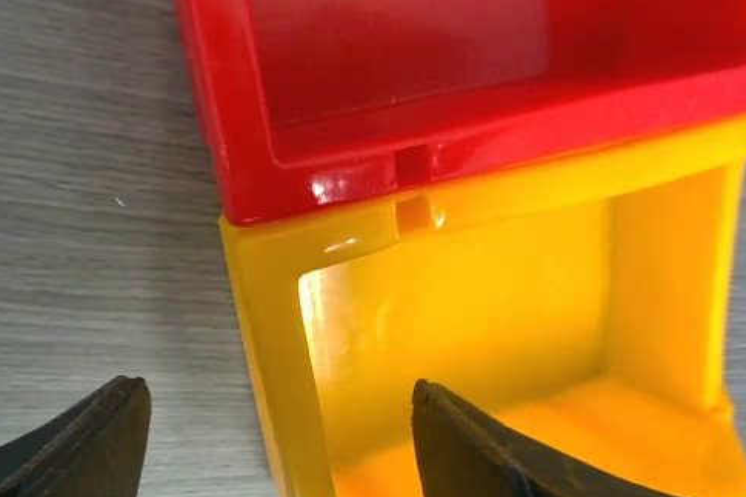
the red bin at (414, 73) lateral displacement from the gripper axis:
right: 4.2 centimeters
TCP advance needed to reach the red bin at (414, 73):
9.5 centimeters
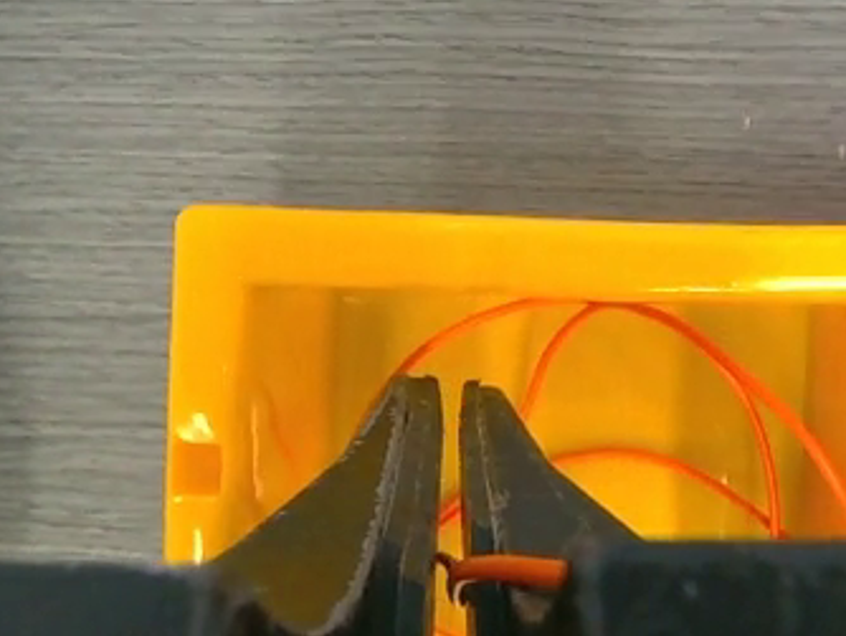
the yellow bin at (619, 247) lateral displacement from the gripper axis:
right: 2.3 centimeters
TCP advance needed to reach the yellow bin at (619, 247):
0.6 centimeters
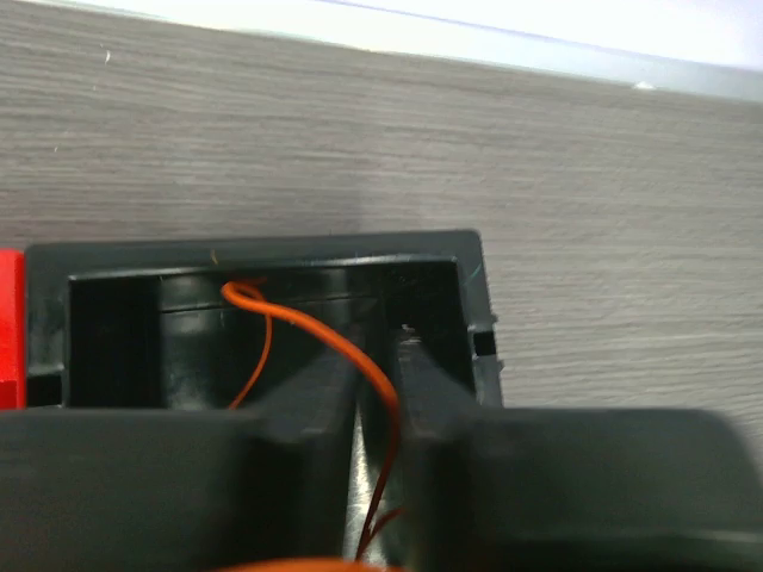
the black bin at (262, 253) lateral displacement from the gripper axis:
left: 2.9 centimeters
